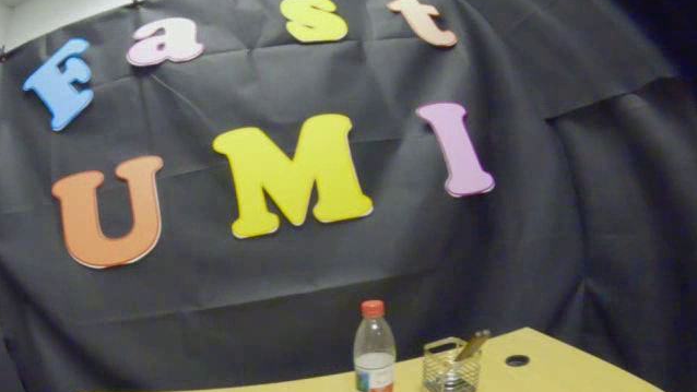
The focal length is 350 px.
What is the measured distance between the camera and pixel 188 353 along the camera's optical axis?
69.0cm

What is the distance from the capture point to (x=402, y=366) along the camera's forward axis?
0.688 metres

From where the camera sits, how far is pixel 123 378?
61.3 cm

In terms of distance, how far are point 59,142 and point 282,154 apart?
2.054 ft

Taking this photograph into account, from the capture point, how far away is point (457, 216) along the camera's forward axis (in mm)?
949

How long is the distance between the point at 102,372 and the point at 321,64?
1.142m

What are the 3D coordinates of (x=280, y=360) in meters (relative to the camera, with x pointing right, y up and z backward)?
(-0.146, -0.453, -0.752)

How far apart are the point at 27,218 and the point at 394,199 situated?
0.964 m

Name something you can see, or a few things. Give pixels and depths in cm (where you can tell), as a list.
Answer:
- bottle (375, 365): 45.1 cm
- wire basket (452, 373)

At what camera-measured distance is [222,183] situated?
831mm

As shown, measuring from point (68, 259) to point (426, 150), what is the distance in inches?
39.75

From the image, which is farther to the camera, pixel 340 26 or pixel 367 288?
pixel 340 26

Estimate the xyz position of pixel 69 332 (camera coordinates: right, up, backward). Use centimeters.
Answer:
(-65.5, -36.0, -58.2)

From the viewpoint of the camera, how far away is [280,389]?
62.0cm

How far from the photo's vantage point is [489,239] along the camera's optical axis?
968 millimetres

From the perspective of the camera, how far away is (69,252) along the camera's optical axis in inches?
25.91

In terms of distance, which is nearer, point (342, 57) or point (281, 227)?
point (281, 227)
